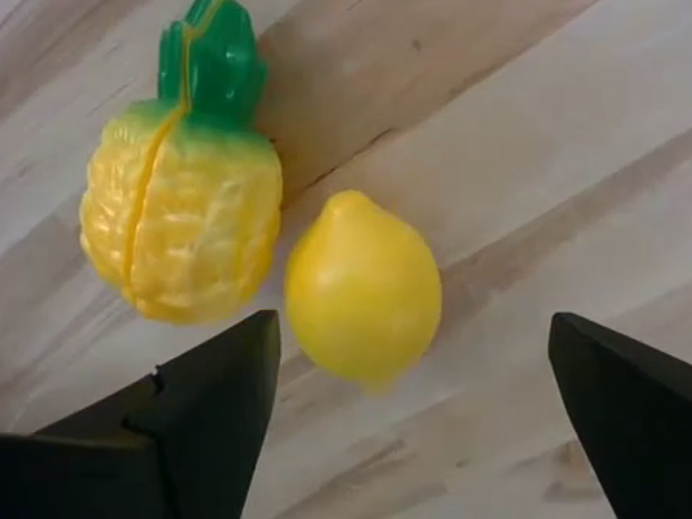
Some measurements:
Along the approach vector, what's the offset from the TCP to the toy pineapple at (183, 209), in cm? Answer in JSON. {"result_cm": 3.0}
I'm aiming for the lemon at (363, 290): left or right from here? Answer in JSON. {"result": "left"}
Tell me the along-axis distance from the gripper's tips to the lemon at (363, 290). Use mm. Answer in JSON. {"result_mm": 30}
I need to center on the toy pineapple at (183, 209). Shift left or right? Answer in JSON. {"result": "left"}
